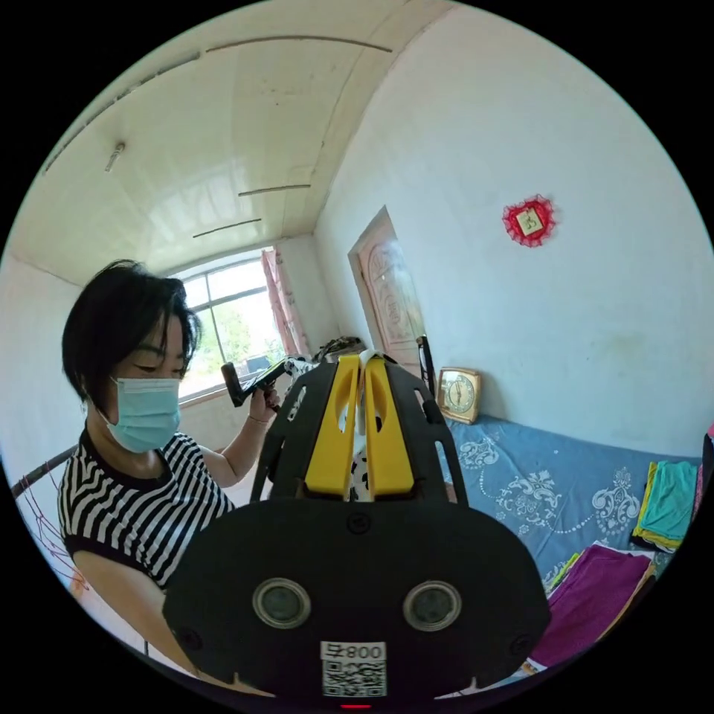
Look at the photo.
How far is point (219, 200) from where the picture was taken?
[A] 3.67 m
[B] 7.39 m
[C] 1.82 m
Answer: C
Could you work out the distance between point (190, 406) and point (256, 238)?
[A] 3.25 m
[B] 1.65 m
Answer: A
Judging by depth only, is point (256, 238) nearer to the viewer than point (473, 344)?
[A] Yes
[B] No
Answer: B
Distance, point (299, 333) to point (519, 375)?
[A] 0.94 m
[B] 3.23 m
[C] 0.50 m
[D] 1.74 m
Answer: B
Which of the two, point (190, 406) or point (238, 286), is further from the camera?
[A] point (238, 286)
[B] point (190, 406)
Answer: A
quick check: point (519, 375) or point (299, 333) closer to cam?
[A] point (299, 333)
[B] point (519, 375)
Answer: B
